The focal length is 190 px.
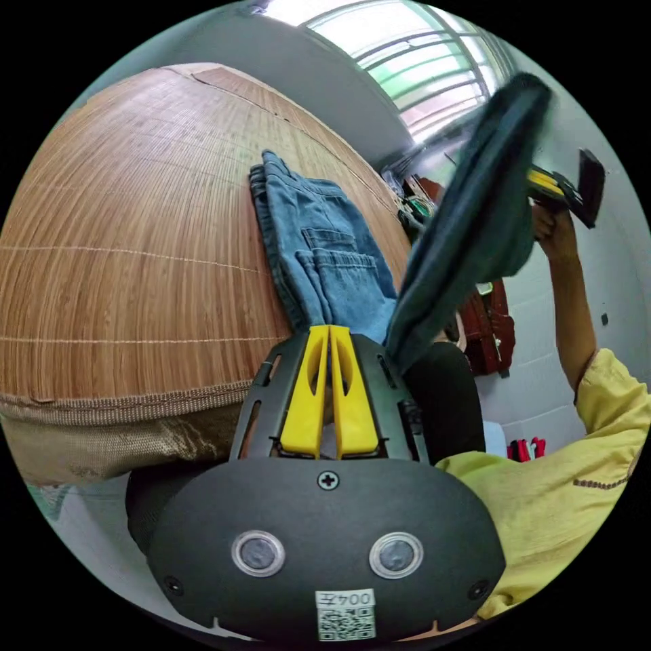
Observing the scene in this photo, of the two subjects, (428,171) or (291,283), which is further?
(428,171)

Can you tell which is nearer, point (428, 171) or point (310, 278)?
point (310, 278)

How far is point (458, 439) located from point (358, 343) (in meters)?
0.332

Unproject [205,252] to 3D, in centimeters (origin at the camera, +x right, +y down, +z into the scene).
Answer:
(-9.5, -6.1, 12.3)

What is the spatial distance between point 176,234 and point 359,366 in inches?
6.26

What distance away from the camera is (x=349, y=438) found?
0.208ft

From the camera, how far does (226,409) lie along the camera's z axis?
0.106 meters

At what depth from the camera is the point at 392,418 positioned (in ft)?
0.226

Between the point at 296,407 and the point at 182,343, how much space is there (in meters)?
0.082

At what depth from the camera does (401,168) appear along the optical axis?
1.529 meters

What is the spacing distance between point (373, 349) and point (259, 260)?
0.129 m

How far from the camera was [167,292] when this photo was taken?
9.5cm

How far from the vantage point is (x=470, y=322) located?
120.8 cm

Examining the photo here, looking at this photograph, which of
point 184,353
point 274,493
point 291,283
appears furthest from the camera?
point 291,283

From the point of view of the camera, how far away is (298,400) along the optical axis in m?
0.076

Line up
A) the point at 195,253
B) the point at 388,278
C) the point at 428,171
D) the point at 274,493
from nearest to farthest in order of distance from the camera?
the point at 274,493 < the point at 195,253 < the point at 388,278 < the point at 428,171

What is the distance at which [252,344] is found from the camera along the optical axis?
132 millimetres

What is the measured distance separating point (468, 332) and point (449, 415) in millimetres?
1243

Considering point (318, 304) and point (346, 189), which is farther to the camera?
point (346, 189)

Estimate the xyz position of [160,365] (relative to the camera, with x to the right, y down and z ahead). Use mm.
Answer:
(-95, 19, 82)

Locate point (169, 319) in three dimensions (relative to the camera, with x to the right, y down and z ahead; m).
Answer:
(-0.097, -0.008, 0.093)

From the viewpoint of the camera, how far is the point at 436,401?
1.033ft

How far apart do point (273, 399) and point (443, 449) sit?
1.171 ft
